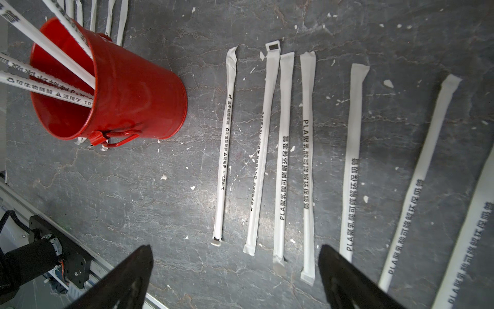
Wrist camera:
### How far are you from the straw @ column 40, row 39? Measure from the fingertips. Measure in centimetres.
19.2 centimetres

